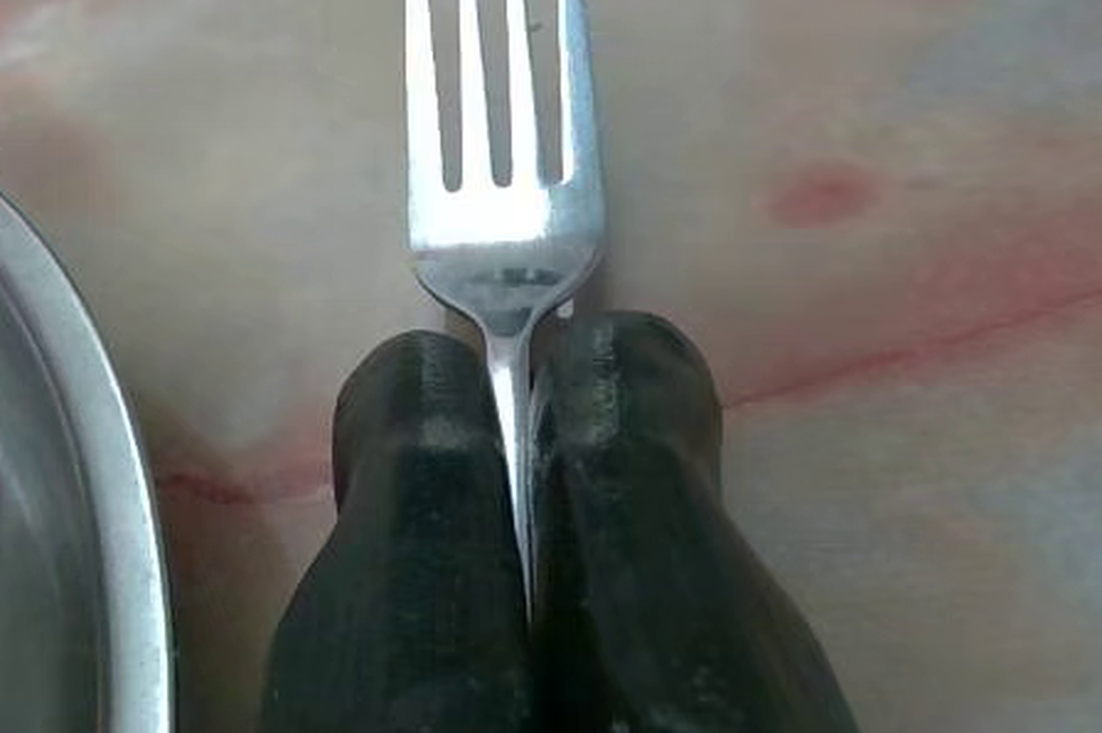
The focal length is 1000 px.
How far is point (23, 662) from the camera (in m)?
0.11
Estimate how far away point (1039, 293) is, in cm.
11.6
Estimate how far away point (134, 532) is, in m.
0.08
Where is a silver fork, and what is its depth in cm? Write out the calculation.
Pixel: (503, 254)
Edges: (414, 254), (599, 251)
Apparent size = sqrt((599 - 414)**2 + (254 - 251)**2) = 185 px
Real size ~ 2.3 cm
Depth = focal length * real size / apparent size = 1000 * 2.3 / 185 = 12.4 cm
